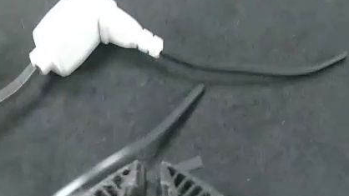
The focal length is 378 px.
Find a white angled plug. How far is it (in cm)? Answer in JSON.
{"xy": [78, 28], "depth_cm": 20.5}
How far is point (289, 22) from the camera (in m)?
0.246
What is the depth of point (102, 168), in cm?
19.1
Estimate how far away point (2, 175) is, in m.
0.185
